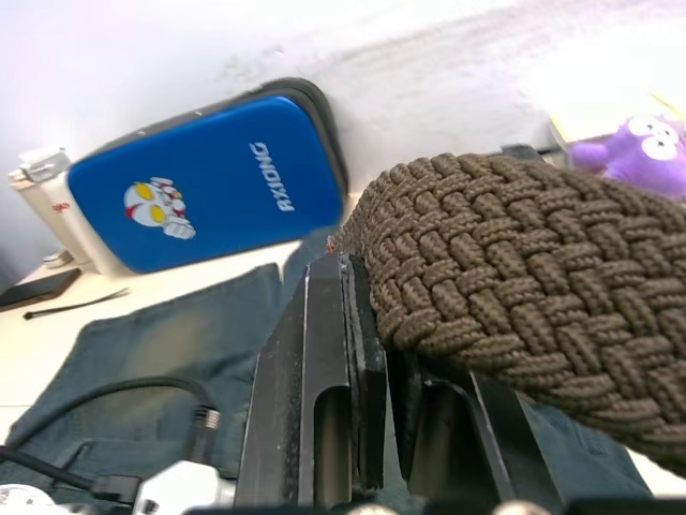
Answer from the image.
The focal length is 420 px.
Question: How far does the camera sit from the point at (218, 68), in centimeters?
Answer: 63.7 centimeters

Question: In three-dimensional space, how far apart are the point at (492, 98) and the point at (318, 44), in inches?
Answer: 10.4 inches

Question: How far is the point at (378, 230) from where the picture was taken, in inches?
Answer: 2.9 inches

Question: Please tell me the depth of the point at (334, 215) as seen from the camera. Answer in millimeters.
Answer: 597 millimeters

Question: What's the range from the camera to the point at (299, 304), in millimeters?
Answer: 72 millimeters

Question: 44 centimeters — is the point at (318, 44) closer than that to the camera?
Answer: No

